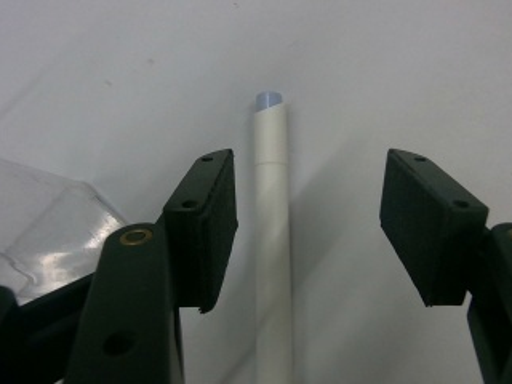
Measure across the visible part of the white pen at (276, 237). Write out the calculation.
Actual span: about 1.2 cm
Edges: (258, 237), (290, 237)
Apparent span = 290 - 258 = 32 px
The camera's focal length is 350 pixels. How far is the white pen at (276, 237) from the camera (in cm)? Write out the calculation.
Distance from the camera = focal length * actual span / apparent span = 350 * 1.2 / 32 = 13.1 cm
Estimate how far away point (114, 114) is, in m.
0.15
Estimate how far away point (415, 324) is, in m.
0.13
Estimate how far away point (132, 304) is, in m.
0.06
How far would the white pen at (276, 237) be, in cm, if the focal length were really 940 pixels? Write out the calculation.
Distance from the camera = focal length * actual span / apparent span = 940 * 1.2 / 32 = 35.2 cm
